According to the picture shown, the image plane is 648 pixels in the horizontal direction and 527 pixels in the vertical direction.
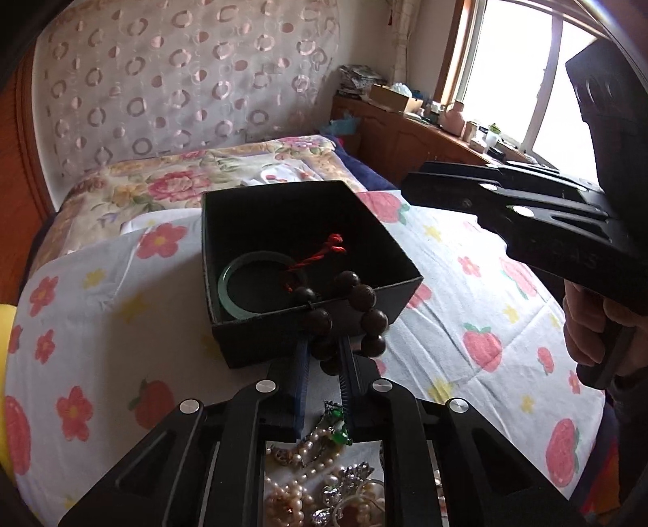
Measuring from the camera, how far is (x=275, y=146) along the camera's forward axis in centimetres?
111.8

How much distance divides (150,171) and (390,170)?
4.781ft

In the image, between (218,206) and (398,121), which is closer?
(218,206)

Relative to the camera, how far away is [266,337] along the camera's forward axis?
0.417ft

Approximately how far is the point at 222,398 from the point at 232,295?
0.262ft

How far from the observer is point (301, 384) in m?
0.082

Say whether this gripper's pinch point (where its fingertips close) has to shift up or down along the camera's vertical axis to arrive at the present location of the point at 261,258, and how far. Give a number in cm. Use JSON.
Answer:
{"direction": "up", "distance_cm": 4.9}

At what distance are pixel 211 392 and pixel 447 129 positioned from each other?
5.890ft

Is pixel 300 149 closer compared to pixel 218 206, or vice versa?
pixel 218 206

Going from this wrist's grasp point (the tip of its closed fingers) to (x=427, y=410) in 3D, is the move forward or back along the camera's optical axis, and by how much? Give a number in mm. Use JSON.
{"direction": "back", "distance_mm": 58}

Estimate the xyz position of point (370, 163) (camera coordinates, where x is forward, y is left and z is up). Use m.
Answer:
(1.698, -0.348, 0.828)

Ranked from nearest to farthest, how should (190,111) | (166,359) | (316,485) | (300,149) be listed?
(316,485) → (166,359) → (300,149) → (190,111)

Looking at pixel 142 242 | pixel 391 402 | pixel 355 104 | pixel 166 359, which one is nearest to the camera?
pixel 391 402

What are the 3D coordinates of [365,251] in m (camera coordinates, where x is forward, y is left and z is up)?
(0.201, -0.034, 0.020)

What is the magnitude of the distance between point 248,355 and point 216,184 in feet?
2.836

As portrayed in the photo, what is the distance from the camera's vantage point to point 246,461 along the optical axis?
46 millimetres

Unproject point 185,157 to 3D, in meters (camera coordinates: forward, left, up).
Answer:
(0.970, 0.669, 0.570)

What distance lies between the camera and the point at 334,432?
124 millimetres

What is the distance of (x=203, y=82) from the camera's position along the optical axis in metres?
1.200

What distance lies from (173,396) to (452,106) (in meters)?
1.833

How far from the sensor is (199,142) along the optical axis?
152.9 cm

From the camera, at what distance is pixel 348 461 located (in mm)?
118

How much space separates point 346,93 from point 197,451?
90.72 inches

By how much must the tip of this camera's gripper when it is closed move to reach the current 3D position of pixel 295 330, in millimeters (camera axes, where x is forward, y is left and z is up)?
(3, 16, 5)

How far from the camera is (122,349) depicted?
0.134 m

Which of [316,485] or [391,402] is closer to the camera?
[391,402]

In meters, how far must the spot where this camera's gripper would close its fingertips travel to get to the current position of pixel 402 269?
0.075
